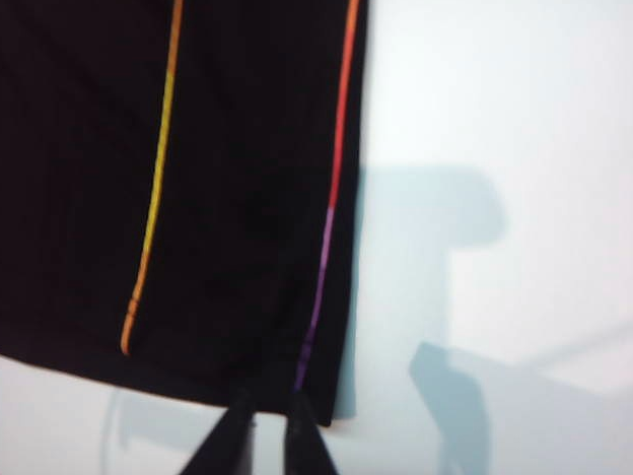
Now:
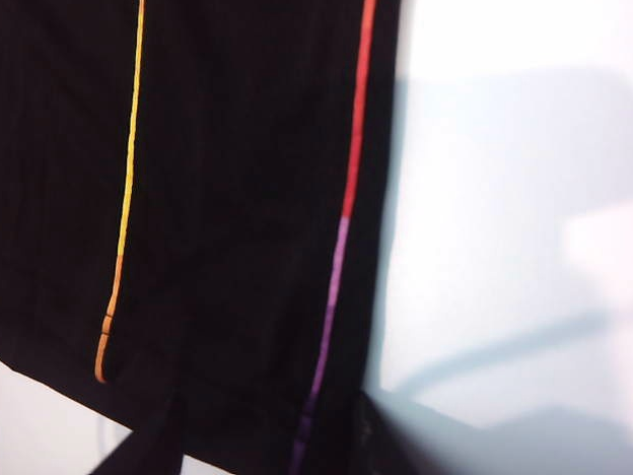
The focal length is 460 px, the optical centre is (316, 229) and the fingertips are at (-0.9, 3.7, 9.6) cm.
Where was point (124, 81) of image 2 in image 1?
[151, 119]
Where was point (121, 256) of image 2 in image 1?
[146, 252]
